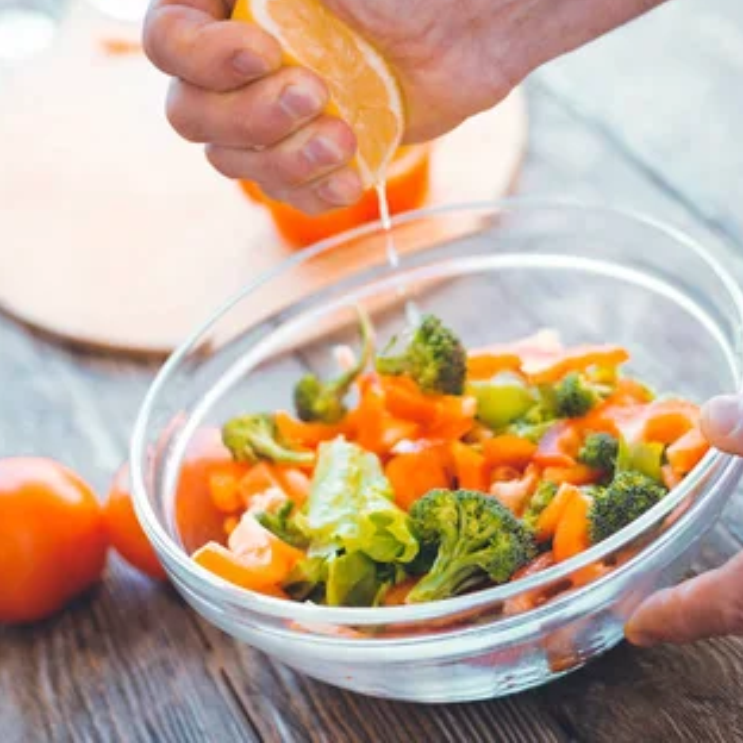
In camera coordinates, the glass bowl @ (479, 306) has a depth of 89.4 cm.
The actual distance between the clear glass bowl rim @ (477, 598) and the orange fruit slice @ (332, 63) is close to 23.2 cm.
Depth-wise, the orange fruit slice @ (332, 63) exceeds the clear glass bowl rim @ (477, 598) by 13.9 cm.
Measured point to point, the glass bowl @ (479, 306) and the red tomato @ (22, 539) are 21.3 cm apart.
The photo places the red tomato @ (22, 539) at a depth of 78.9 cm.
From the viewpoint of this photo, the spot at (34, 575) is 79.2 cm away.
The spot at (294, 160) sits 81.6 cm from the camera.
